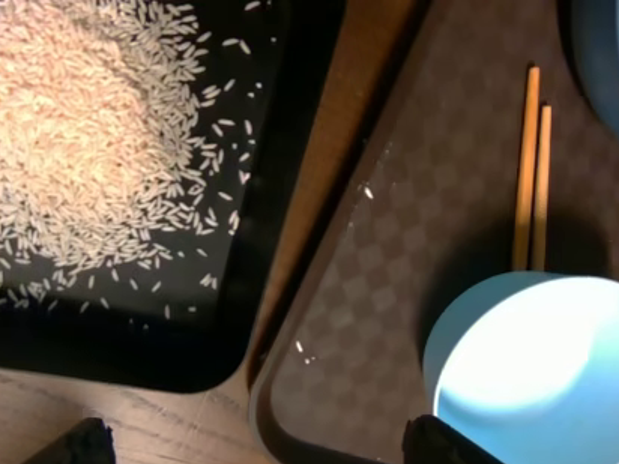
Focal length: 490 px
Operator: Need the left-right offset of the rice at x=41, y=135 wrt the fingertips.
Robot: left by 0.089 m
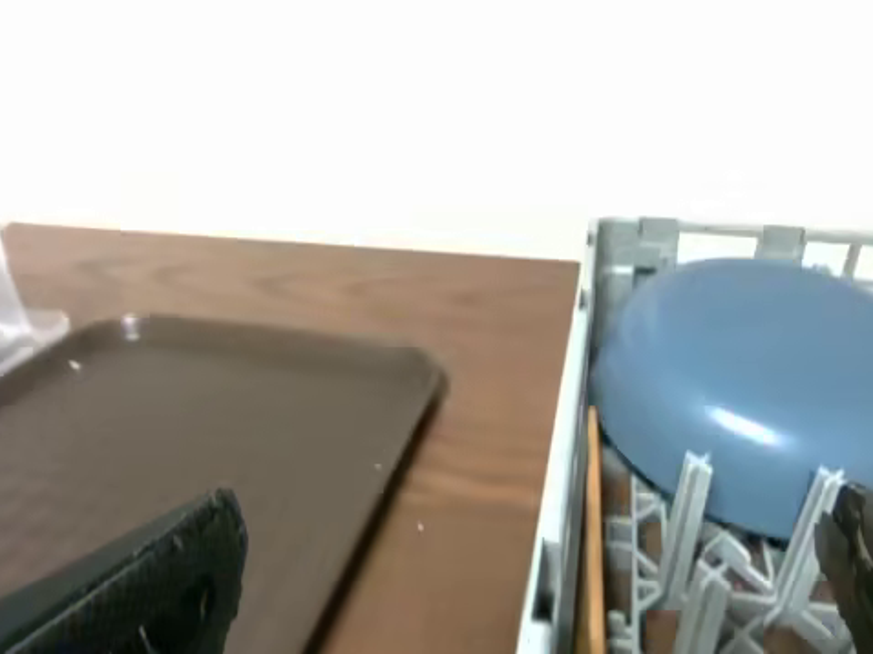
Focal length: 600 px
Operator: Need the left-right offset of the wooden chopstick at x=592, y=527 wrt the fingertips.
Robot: right by 0.030 m
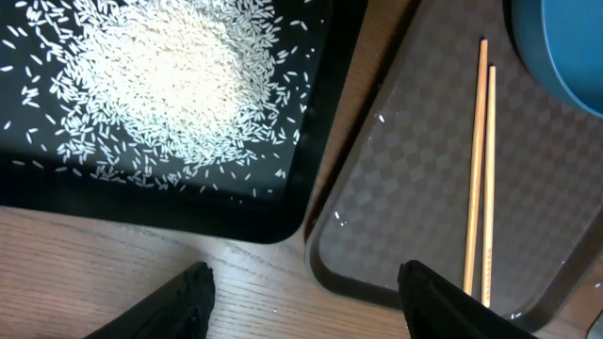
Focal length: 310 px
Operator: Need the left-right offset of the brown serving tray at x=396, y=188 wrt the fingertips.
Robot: right by 0.079 m
